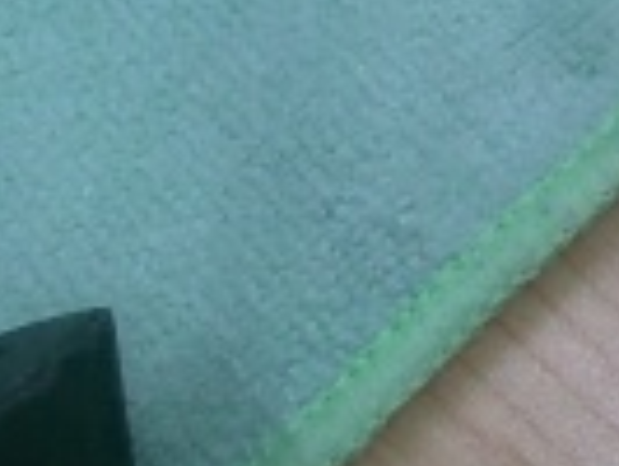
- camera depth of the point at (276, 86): 10.4 cm
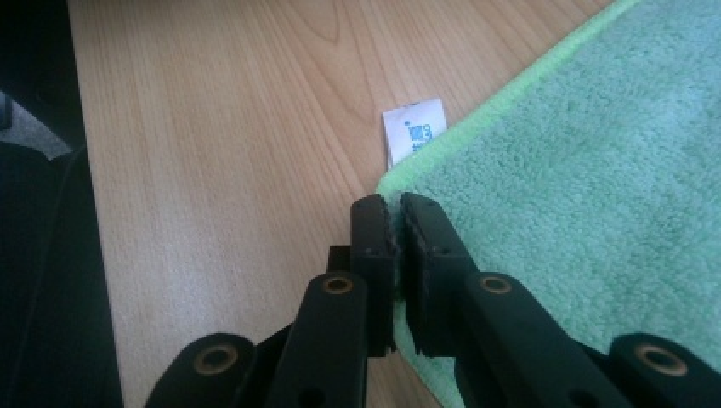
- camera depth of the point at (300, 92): 13.8 cm
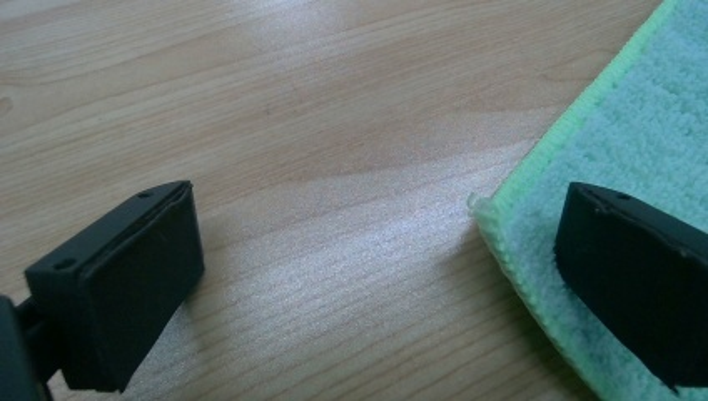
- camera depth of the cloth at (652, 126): 10.2 cm
